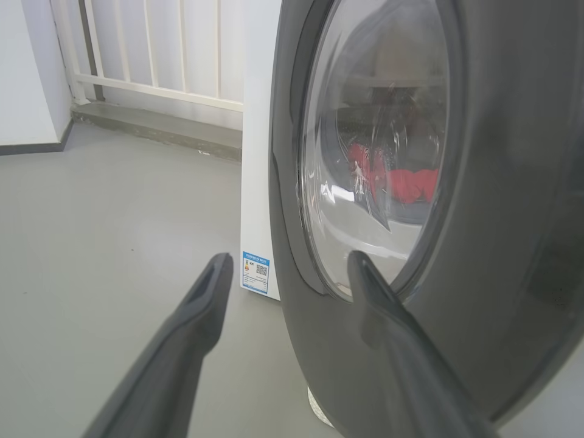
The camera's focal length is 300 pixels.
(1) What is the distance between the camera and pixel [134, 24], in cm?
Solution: 142 cm
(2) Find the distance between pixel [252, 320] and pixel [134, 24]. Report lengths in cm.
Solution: 152 cm
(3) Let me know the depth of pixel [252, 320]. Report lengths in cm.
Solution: 70 cm
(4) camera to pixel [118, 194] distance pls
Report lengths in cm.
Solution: 114 cm
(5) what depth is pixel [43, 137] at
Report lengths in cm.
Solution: 139 cm
